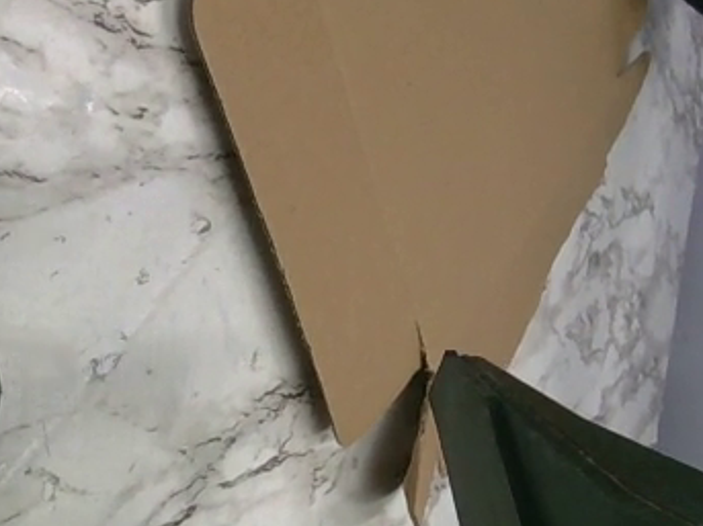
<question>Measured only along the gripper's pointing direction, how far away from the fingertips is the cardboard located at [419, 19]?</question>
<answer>16.7 centimeters</answer>
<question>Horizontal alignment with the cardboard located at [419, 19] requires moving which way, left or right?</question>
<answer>right</answer>
